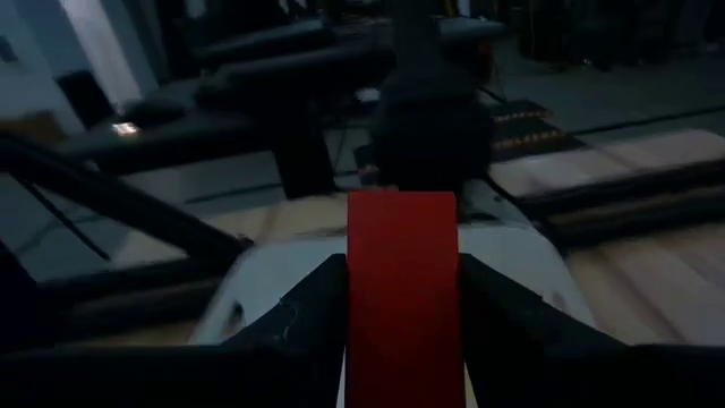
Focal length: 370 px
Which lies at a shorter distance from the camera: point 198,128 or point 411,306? point 411,306
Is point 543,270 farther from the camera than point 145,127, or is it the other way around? point 145,127
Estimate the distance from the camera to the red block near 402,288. 9.3 cm
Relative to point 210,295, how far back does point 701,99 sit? 228.3 cm
